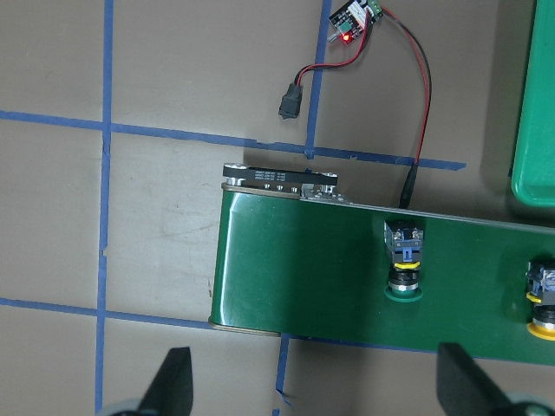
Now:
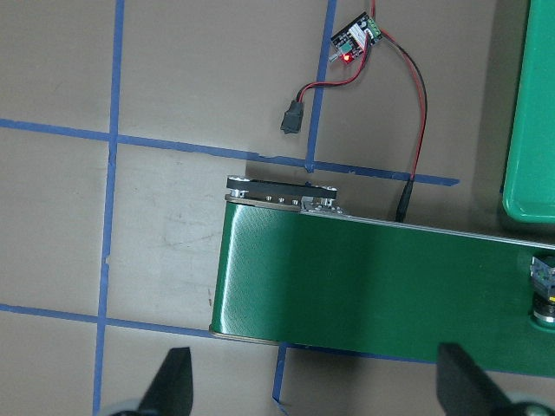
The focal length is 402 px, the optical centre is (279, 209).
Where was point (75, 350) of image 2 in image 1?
[75, 343]
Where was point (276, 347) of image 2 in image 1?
[278, 339]
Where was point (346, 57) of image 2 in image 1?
[345, 37]
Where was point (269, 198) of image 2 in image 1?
[267, 186]
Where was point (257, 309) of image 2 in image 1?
[256, 300]
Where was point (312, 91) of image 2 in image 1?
[311, 73]
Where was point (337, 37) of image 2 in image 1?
[336, 16]
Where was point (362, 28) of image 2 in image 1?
[361, 5]
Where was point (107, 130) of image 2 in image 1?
[100, 119]
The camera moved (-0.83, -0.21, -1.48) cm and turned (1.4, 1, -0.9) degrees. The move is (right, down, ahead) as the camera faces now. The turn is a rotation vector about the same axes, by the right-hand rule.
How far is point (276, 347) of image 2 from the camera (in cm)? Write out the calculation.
Same point in image 1: (278, 339)
Lens distortion: small
Corrected for the turn = (278, 339) rotated by (-1.4, -1, 0.9) degrees = (269, 350)
Parallax in x = 269 - 276 = -7 px, too small to triangulate
Estimated depth ~ 53.4 cm
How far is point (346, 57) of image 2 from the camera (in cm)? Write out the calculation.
Same point in image 1: (345, 37)
Lens distortion: small
Corrected for the turn = (345, 37) rotated by (-1.4, -1, 0.9) degrees = (340, 50)
Parallax in y = 50 - 57 = -7 px, too small to triangulate
Estimated depth ~ 46.3 cm
